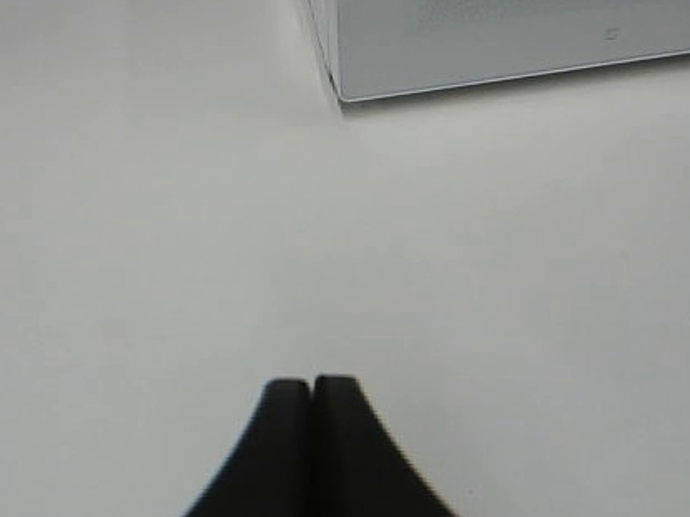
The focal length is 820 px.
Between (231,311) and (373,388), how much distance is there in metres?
0.086

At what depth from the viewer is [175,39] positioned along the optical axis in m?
0.585

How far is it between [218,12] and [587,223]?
318 mm

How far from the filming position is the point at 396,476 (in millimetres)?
90

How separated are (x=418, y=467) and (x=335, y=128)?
0.230 meters

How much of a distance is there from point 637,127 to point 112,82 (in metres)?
0.342

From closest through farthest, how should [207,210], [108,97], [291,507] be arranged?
[291,507] < [207,210] < [108,97]

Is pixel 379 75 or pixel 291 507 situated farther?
pixel 379 75

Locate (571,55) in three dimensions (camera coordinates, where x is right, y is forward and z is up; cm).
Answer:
(13.8, 50.8, 12.5)

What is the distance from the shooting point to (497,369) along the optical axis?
0.398 metres

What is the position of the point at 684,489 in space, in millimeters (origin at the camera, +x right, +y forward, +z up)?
(142, 359, -97)

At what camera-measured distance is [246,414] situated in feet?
1.266

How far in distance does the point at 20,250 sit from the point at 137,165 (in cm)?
8.7

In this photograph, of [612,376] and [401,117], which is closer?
[612,376]

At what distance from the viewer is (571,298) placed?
42.3cm

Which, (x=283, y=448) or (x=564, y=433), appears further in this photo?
(x=564, y=433)

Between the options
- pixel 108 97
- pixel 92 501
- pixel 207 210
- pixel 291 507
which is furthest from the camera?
pixel 108 97

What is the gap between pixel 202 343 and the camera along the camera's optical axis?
0.413 metres

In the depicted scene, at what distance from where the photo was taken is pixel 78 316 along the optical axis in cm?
42.6

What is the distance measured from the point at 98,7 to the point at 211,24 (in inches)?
3.72

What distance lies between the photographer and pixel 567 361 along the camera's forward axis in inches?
15.76

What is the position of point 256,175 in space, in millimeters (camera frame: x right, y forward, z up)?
(-53, 489, 50)

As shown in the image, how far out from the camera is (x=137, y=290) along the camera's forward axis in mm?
436
